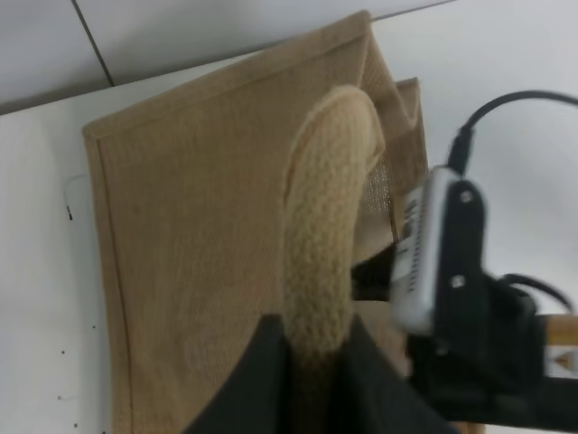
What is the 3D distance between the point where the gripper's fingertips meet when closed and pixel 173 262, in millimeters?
285

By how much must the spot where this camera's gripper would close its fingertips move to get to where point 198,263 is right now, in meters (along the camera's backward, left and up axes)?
(-0.262, 0.071, 0.000)

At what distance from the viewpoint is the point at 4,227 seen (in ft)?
1.454

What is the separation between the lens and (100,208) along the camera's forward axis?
1.384 feet

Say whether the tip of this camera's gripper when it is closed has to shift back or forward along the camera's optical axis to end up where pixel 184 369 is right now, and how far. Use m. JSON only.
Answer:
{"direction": "forward", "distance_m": 0.264}

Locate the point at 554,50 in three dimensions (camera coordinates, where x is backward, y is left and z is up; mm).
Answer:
(-446, -209, 137)

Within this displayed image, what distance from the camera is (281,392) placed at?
3.60 inches

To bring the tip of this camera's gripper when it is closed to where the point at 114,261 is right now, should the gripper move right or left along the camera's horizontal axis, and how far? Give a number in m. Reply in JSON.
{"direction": "left", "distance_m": 0.141}

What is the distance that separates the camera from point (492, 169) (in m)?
0.430

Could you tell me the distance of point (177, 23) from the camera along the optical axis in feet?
1.409

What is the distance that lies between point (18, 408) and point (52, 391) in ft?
0.094

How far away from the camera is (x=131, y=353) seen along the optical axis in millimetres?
413

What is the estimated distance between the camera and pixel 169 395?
39.4cm

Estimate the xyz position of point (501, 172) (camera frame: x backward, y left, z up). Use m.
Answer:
(-0.430, -0.162, 0.038)

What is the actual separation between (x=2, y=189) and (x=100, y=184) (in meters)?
0.090

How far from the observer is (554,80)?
442 millimetres

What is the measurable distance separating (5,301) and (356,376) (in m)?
0.420

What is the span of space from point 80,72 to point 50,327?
212 millimetres

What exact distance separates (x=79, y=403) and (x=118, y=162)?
0.192 metres

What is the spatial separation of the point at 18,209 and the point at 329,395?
1.363ft

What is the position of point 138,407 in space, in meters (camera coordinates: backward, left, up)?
(-0.406, 0.114, -0.137)

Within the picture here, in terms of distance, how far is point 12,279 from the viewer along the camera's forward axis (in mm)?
439
